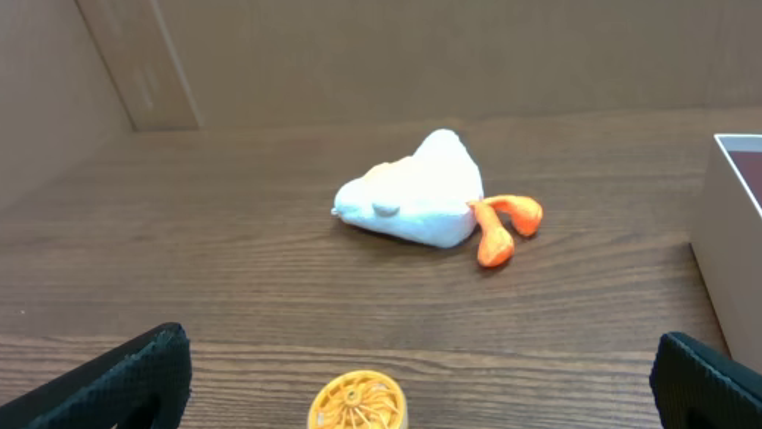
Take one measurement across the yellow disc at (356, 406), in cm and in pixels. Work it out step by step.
Physical size ≈ 5.0 cm
Edges: (311, 406), (406, 406)
Size in pixels = 406 − 311 = 95 px
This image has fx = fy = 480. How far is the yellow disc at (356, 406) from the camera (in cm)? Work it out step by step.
Depth = focal length × physical size ÷ size in pixels = 480 × 5.0 ÷ 95 = 25.3 cm
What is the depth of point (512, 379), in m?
0.276
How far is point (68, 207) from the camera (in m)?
0.516
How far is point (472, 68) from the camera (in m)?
0.583
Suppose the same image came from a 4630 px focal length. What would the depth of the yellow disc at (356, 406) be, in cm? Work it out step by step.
Depth = focal length × physical size ÷ size in pixels = 4630 × 5.0 ÷ 95 = 243.7 cm
